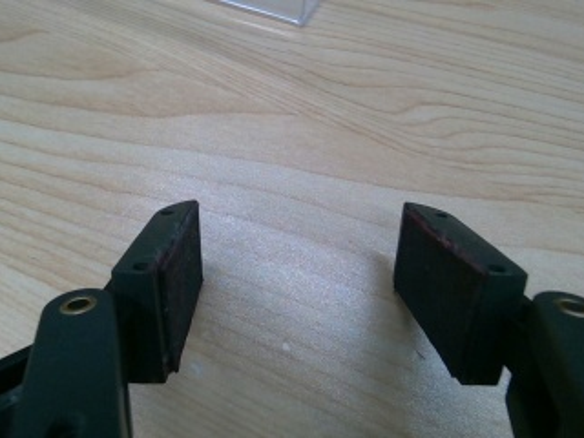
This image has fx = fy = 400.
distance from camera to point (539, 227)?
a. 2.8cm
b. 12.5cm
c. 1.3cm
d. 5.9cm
b
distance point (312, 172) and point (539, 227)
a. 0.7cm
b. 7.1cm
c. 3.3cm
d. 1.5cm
b
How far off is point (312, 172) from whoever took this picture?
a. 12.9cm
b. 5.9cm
a
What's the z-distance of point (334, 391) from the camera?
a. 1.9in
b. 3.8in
b
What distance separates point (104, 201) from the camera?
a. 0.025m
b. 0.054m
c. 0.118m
c
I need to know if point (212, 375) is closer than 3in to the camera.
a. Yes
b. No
b
